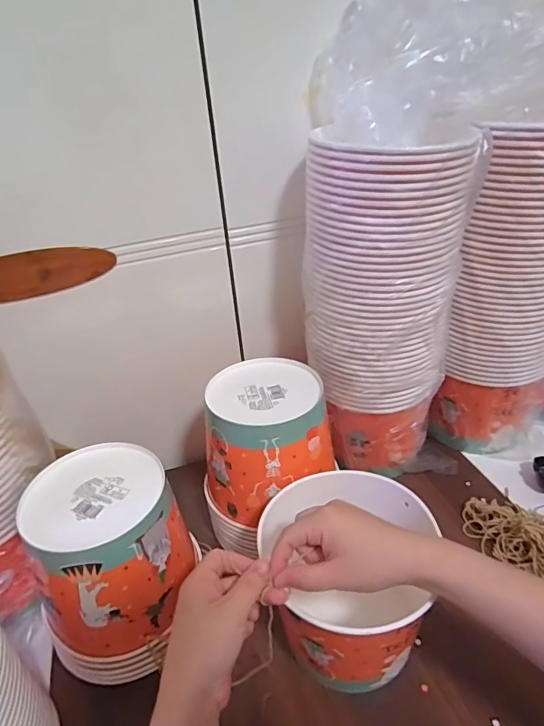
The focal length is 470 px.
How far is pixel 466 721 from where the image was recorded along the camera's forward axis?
0.408 meters

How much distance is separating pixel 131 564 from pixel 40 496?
11.3cm

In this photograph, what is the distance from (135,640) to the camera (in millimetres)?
432

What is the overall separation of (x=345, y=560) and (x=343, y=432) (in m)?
0.276

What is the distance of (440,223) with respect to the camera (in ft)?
1.458

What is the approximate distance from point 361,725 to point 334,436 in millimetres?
318

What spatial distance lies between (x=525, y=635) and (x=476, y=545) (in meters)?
0.261

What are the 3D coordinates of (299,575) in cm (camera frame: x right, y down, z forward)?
(2.0, 15.9, 34.9)

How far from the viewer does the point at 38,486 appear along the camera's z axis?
448 millimetres

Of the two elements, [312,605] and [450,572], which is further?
[312,605]

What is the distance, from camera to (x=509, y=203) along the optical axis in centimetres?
48.4

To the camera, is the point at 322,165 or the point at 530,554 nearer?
the point at 322,165

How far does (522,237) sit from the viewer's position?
49.6 cm

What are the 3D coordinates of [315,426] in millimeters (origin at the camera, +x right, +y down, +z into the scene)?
(46, 68, 496)

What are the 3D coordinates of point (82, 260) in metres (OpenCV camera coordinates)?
(-0.213, -0.116, 0.526)

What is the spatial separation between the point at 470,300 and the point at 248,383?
0.920 ft

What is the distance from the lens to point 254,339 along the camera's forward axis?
64.9 cm

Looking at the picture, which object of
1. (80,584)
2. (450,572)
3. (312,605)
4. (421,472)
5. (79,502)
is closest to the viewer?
(450,572)

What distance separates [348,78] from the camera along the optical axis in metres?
0.491

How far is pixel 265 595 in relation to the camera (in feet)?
1.199

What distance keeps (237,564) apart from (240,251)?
1.225ft

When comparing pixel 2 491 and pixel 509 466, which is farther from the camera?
pixel 509 466

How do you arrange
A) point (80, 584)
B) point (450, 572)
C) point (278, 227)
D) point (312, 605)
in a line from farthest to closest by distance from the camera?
point (278, 227)
point (312, 605)
point (80, 584)
point (450, 572)
